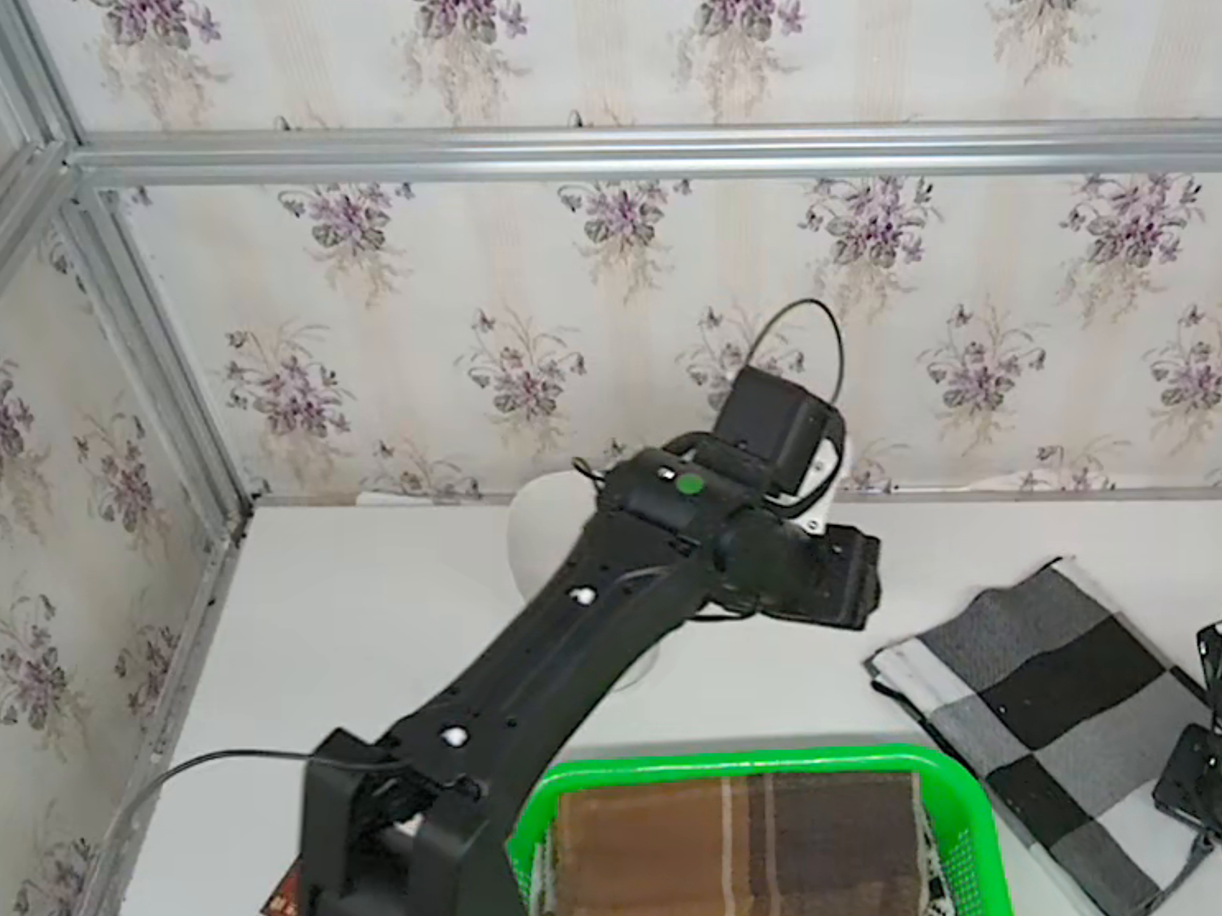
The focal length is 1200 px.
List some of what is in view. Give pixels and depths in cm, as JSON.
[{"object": "aluminium enclosure frame bars", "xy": [91, 160], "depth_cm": 95.5}]
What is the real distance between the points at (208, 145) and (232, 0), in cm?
12.0
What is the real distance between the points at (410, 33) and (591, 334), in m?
0.298
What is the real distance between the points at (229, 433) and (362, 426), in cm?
13.8
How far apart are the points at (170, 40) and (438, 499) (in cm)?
48.0
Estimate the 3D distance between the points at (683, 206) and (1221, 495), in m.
0.643
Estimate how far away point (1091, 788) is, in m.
0.992
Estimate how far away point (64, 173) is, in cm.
94.4
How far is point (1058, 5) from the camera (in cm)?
92.1
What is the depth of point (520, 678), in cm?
56.4
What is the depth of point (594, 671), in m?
0.580
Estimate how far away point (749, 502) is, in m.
0.648
